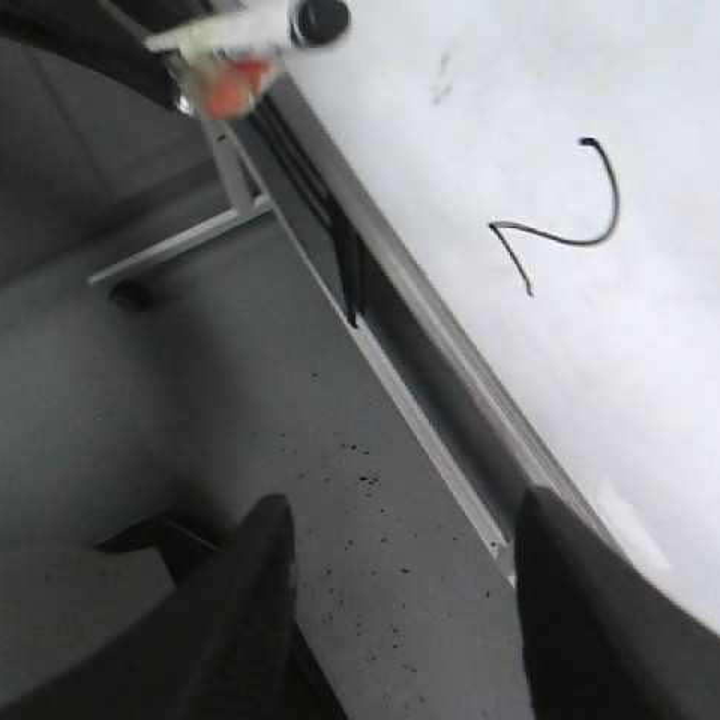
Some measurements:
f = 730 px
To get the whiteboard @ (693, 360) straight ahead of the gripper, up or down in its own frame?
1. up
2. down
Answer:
2
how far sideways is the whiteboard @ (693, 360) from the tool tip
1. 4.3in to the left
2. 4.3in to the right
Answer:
2
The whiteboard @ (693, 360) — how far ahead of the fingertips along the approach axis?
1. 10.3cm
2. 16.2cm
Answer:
2
